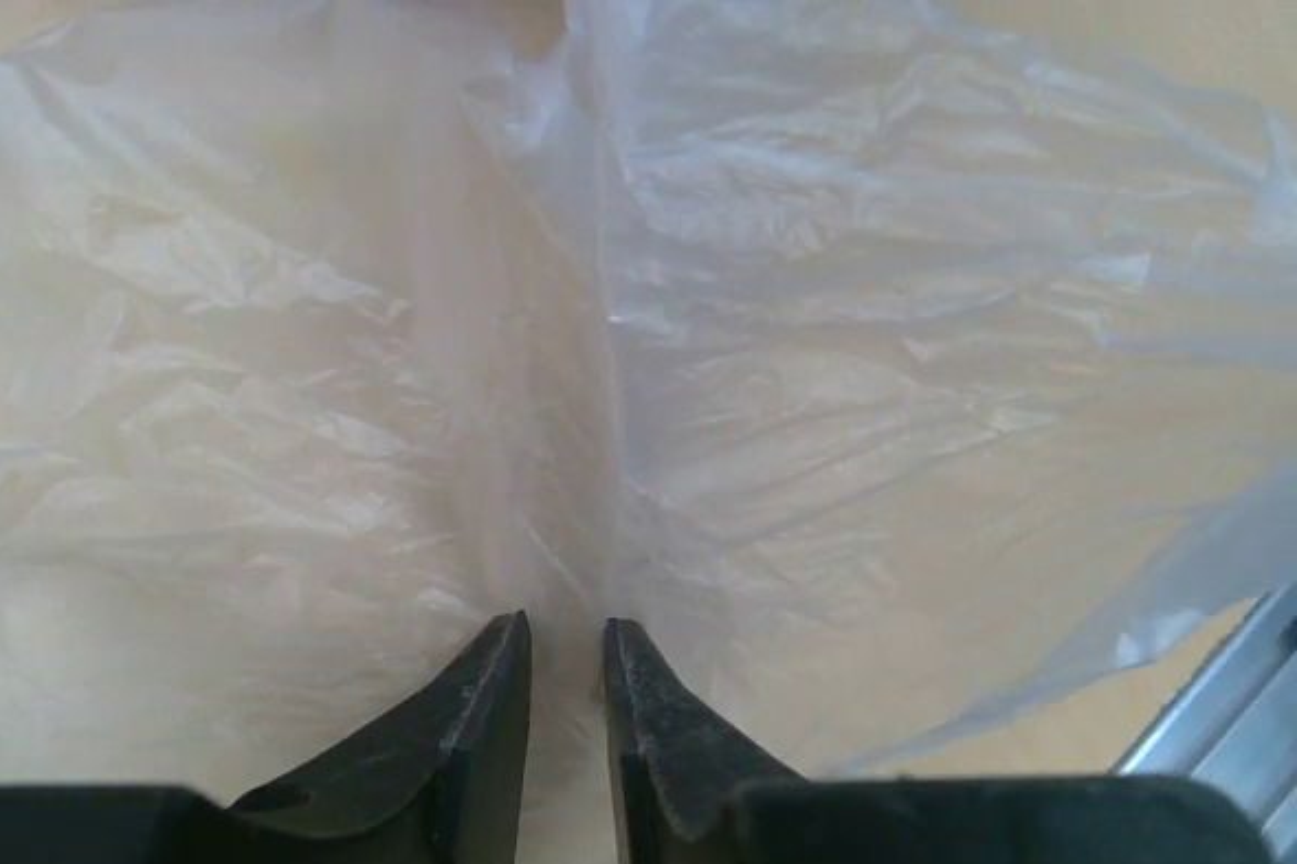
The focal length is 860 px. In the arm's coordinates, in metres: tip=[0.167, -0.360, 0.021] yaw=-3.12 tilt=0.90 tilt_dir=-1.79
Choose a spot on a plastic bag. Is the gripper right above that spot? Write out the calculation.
Plastic bag: at (836, 341)
Spot straight below the gripper: (541, 620)
Gap right in the picture ≈ 0.059 m
Gap up in the picture ≈ 0.053 m
Picture right, in the arm's axes = (cos(yaw), sin(yaw)) = (cos(-3.12), sin(-3.12)) = (-1.000, -0.022)
Picture up, in the arm's axes = (-sin(yaw), cos(yaw)) = (0.022, -1.000)
Move = gap right × picture right + gap up × picture up = 0.059 × (-1.000, -0.022) + 0.053 × (0.022, -1.000) = (-0.058, -0.054) m
Target = tip + move = (0.167, -0.360) + (-0.058, -0.054) = (0.109, -0.414) m
Distance to move = √((-0.058)² + (-0.054)²) = 0.079 m
Lined up (within 0.02 m)? 0.079 ≥ 0.02, so no
